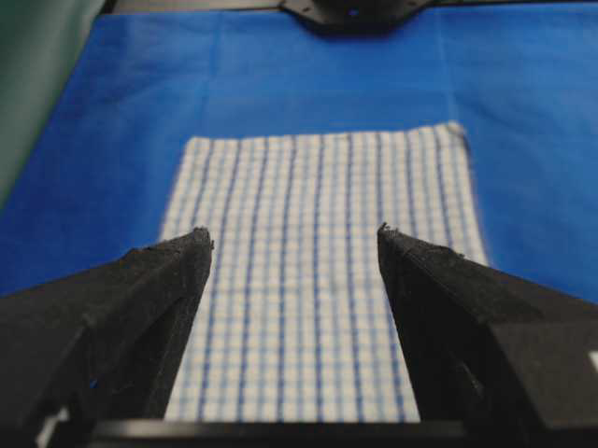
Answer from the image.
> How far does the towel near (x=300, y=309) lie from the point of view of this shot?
44.8 centimeters
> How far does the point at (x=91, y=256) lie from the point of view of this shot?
50.2 centimeters
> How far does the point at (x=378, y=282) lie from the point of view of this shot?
45.8 centimeters
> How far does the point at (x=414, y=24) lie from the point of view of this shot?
68.1 centimeters
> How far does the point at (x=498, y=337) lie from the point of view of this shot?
9.0 centimeters
